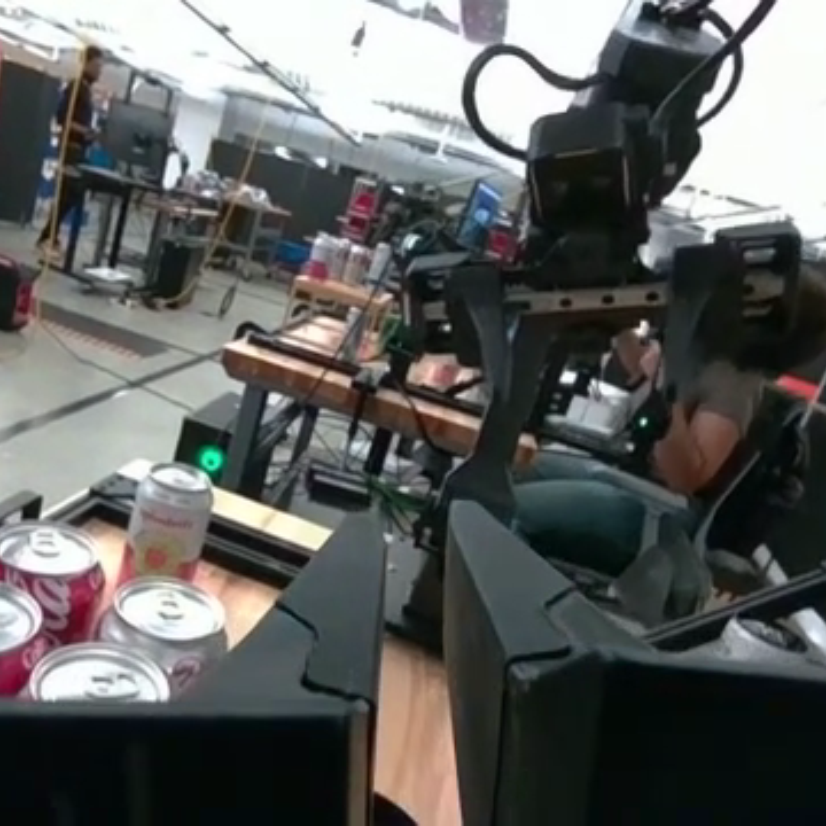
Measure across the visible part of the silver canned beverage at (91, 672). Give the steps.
Actual size ~ 5.1 cm
Opposite edges: (35, 672), (161, 672)
Apparent size = 161 - 35 = 126 px
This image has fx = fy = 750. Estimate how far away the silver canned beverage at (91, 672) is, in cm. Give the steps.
Distance from the camera = focal length * actual size / apparent size = 750 * 5.1 / 126 = 30.4 cm
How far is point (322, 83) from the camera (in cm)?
522.4
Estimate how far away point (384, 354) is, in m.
1.974
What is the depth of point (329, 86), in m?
5.222
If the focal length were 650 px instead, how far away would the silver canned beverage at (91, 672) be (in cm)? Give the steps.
Distance from the camera = focal length * actual size / apparent size = 650 * 5.1 / 126 = 26.3 cm
